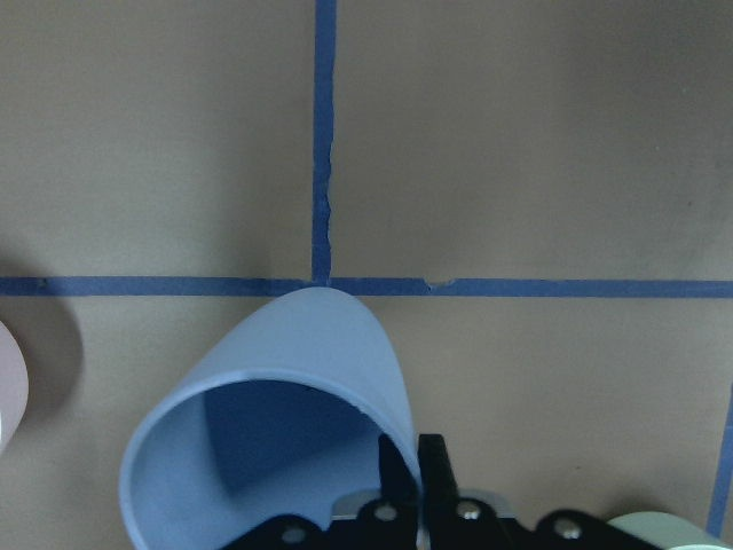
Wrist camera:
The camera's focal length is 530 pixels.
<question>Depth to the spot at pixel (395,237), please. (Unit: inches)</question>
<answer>10.7 in.</answer>
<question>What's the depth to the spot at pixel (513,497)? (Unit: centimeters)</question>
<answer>31.1 cm.</answer>
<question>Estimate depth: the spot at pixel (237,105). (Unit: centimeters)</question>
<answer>25.3 cm.</answer>
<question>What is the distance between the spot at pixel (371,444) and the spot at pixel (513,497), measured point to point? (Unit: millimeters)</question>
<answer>146 mm.</answer>
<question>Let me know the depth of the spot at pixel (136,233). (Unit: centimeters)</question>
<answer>26.2 cm.</answer>
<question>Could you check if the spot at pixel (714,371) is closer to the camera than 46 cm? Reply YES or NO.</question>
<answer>YES.</answer>
